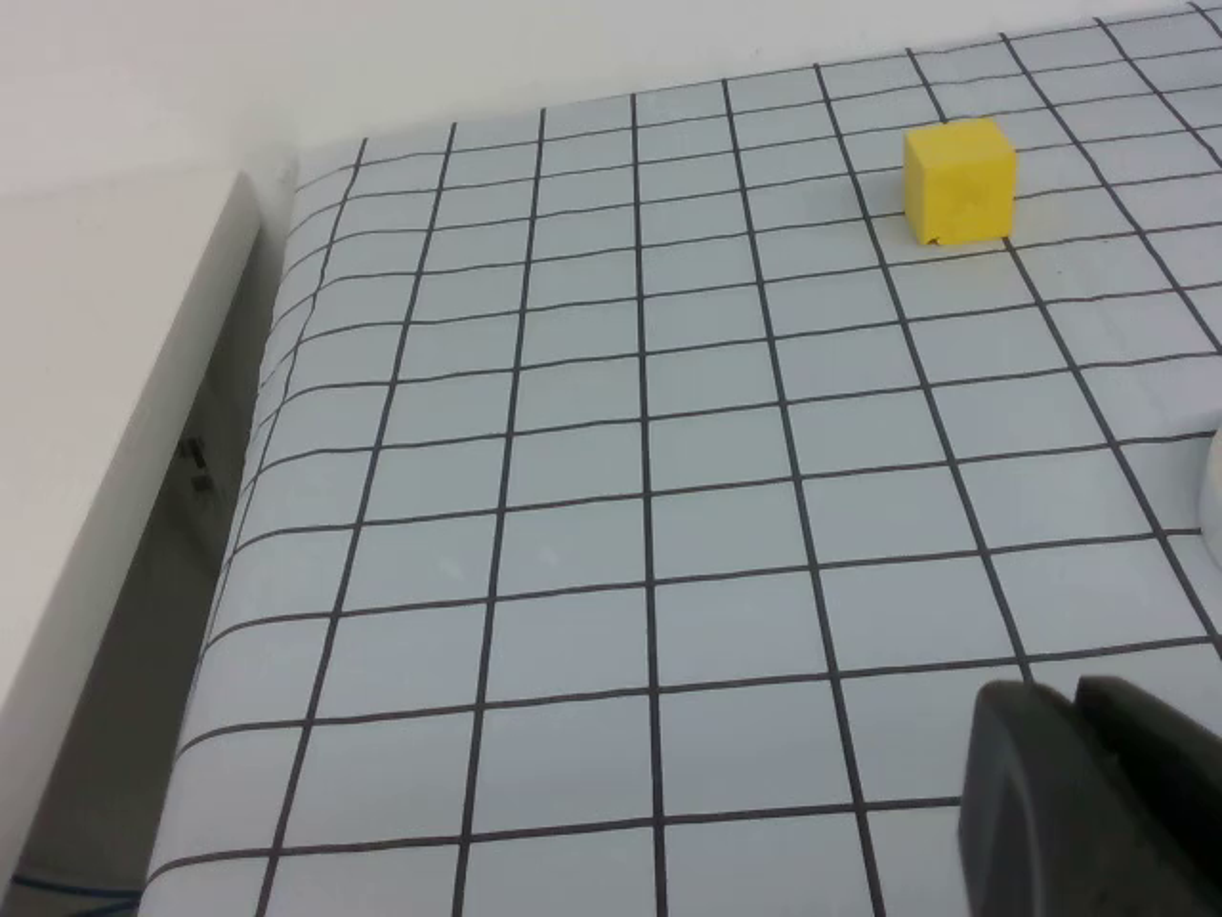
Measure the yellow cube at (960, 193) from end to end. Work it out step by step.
Actual size ≈ 4.9 cm
Opposite edges: (960, 121), (960, 243)
Apparent size = 243 - 121 = 122 px
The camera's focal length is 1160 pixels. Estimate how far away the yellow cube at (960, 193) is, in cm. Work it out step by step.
Distance from the camera = focal length · actual size / apparent size = 1160 · 4.9 / 122 = 46.6 cm
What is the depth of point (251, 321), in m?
0.646
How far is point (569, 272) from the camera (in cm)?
49.2
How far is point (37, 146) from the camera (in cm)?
63.2
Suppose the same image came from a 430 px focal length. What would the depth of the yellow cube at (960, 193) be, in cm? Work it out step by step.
Distance from the camera = focal length · actual size / apparent size = 430 · 4.9 / 122 = 17.3 cm
